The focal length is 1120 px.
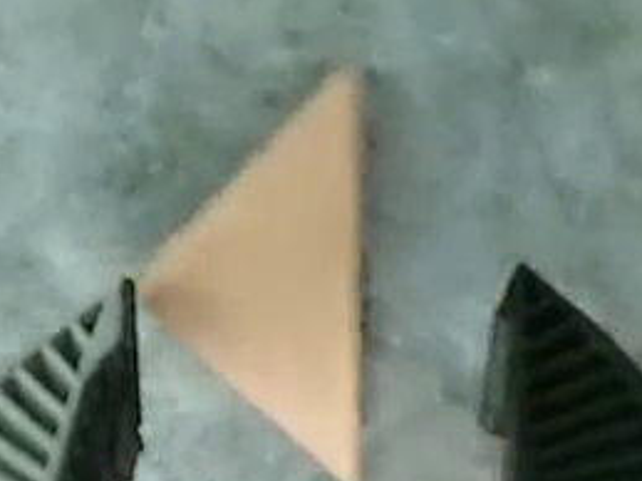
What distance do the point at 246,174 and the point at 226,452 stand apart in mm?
39

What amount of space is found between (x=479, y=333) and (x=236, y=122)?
0.039 metres

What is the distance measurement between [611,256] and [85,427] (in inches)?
2.60

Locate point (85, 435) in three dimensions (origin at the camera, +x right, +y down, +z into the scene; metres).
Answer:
(-0.022, 0.018, 0.102)

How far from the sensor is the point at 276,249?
124 millimetres

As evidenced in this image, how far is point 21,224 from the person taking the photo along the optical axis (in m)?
0.129

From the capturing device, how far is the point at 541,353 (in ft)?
0.372

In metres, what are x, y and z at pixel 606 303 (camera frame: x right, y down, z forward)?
(0.034, 0.007, 0.136)

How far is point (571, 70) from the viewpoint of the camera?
4.92 inches

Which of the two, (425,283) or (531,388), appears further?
(425,283)

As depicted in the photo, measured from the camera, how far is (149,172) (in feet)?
0.416

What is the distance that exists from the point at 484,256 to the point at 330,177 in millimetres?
23

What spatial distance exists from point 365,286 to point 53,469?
49 mm

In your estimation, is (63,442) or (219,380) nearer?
(63,442)

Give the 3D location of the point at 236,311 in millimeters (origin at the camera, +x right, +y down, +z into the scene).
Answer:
(-10, 8, 126)

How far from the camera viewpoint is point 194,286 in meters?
0.125

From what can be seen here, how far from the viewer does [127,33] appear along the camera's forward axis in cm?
12.1

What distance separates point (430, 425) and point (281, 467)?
0.019 metres

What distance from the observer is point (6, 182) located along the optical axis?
4.98 inches

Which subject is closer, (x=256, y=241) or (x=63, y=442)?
(x=63, y=442)

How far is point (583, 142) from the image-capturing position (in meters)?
0.128
